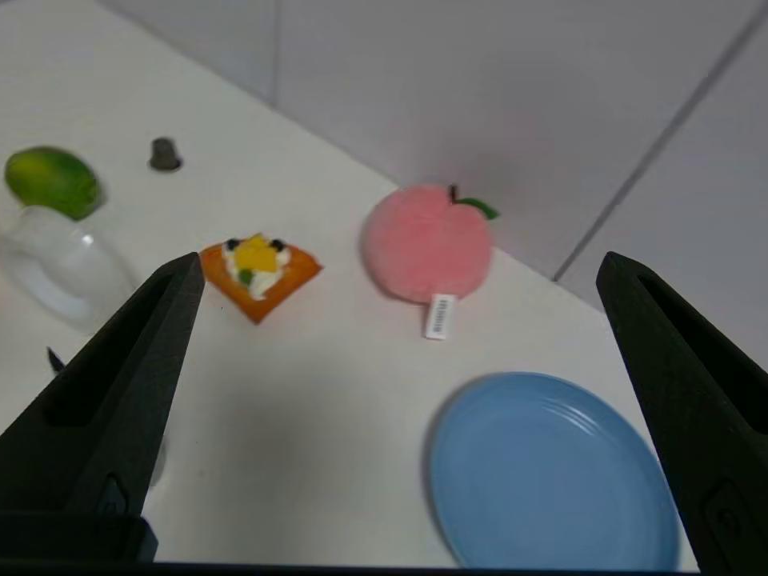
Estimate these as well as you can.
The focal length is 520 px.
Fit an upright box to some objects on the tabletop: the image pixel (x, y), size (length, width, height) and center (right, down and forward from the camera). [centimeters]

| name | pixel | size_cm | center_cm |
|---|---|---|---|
| pink peach plush toy | [422, 243] | [12.2, 11.4, 6.8] | [3.9, -3.4, 51.9] |

